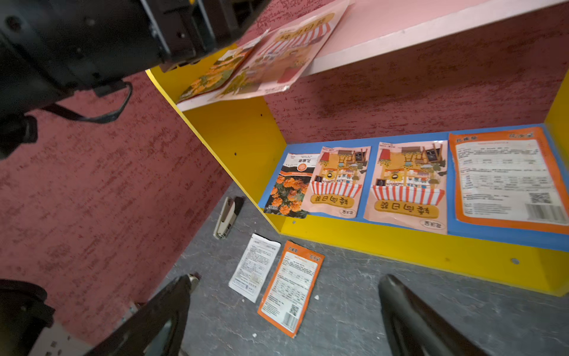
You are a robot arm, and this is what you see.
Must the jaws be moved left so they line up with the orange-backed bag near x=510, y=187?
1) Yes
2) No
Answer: 2
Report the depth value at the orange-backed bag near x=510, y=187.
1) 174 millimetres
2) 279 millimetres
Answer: 2
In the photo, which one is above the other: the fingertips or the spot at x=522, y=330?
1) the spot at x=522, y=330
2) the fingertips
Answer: 2
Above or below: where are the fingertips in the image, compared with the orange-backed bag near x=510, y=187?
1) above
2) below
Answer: 2
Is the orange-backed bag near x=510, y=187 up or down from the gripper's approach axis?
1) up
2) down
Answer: 2
